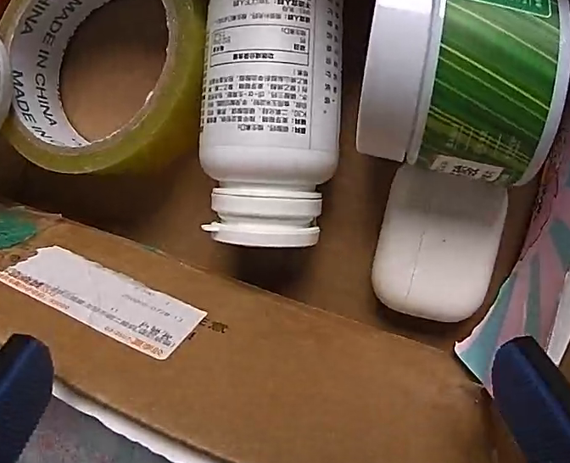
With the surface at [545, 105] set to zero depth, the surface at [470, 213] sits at 2.1 inches.
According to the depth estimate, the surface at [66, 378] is 4.8 inches from the camera.
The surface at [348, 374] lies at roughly 6.1 inches from the camera.
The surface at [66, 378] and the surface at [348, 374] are 3.3 inches apart.
